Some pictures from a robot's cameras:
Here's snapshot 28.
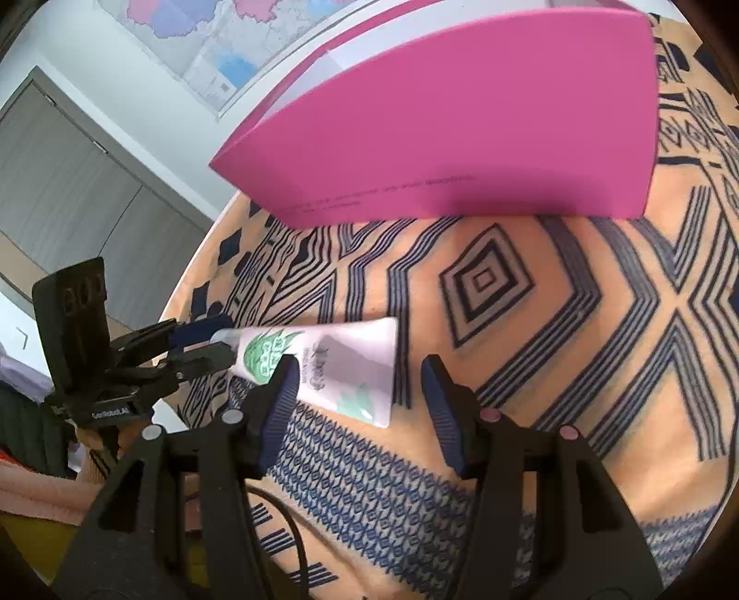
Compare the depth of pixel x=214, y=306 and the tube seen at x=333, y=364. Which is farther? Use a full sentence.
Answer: Of pixel x=214, y=306 and the tube seen at x=333, y=364, the one farther from the camera is pixel x=214, y=306.
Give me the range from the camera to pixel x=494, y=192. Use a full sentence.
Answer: The distance from the camera to pixel x=494, y=192 is 12.9 cm.
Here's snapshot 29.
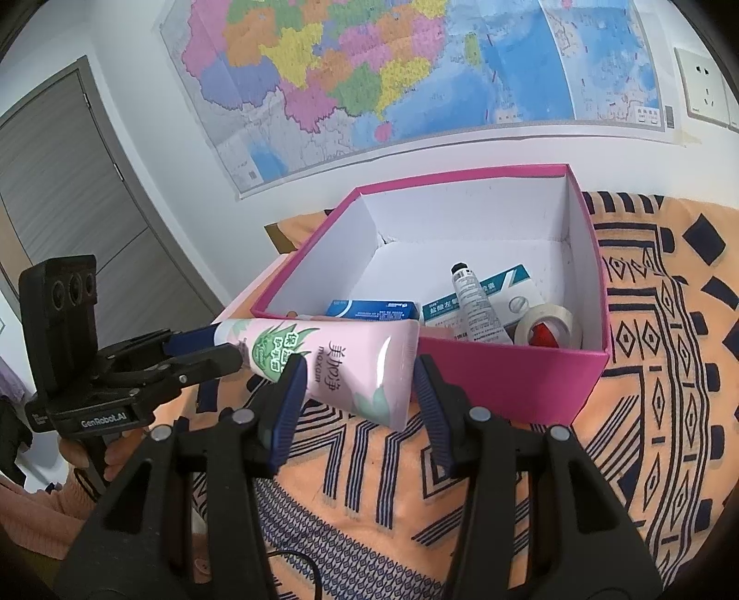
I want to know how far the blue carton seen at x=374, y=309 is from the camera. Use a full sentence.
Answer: Measured from the camera, the blue carton seen at x=374, y=309 is 30.8 cm away.
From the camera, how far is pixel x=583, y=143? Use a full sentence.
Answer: The distance between the camera and pixel x=583, y=143 comes out to 22.5 cm.
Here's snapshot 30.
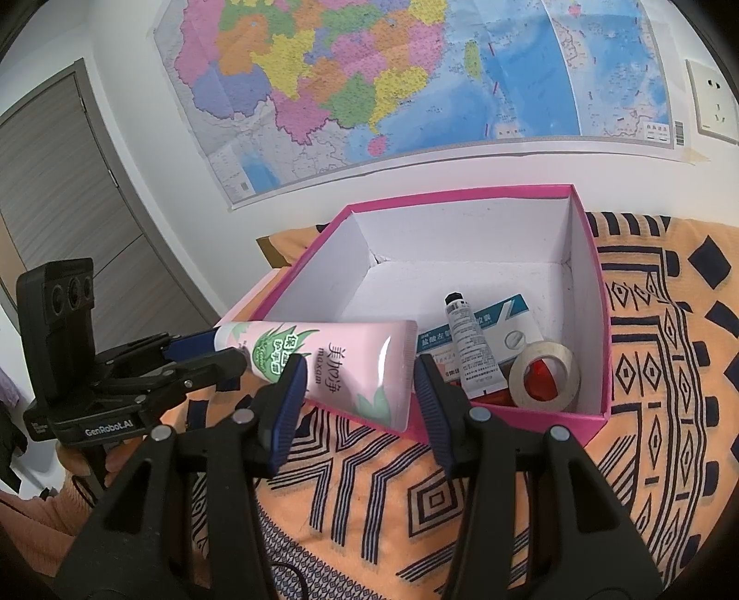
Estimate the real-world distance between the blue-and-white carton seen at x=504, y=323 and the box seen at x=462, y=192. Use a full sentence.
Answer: The blue-and-white carton seen at x=504, y=323 and the box seen at x=462, y=192 are 15.0 cm apart.
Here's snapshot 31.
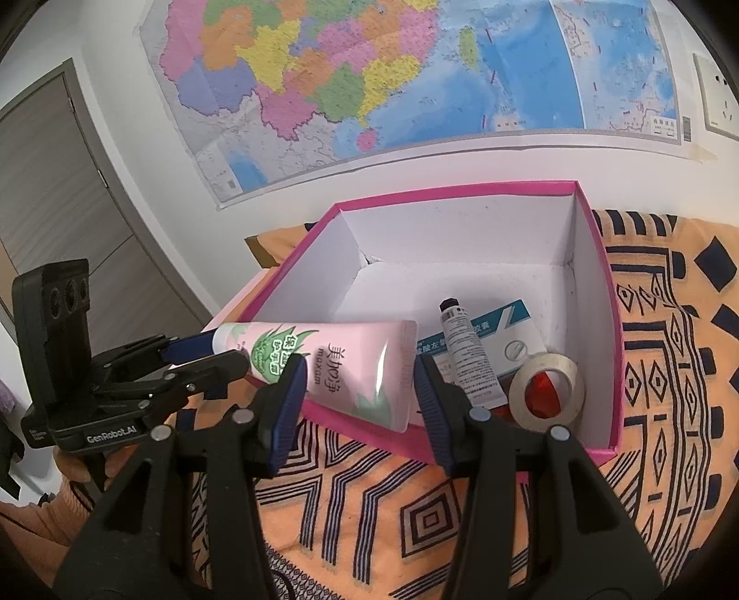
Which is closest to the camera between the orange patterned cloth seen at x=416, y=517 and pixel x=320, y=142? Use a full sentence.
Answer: Looking at the orange patterned cloth seen at x=416, y=517 and pixel x=320, y=142, what sits nearer the lens is the orange patterned cloth seen at x=416, y=517.
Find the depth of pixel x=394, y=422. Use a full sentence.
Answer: Seen from the camera, pixel x=394, y=422 lies at a depth of 11.9 cm.
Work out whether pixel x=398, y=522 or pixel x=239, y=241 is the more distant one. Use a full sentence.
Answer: Looking at pixel x=398, y=522 and pixel x=239, y=241, the one further back is pixel x=239, y=241.
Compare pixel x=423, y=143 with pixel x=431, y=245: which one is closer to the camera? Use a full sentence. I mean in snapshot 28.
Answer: Comparing how far pixel x=423, y=143 and pixel x=431, y=245 are from the camera, the nearer is pixel x=423, y=143.
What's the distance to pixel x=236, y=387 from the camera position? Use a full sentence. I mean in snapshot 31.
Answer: Pixel x=236, y=387 lies at roughly 33.7 cm from the camera.
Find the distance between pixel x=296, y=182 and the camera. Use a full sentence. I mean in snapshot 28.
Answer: The depth of pixel x=296, y=182 is 18.7 cm.
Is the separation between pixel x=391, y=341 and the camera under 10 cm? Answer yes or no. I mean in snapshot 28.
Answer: No.
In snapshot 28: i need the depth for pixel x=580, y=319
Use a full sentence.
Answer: Relative to the camera, pixel x=580, y=319 sits at a depth of 9.3 cm.
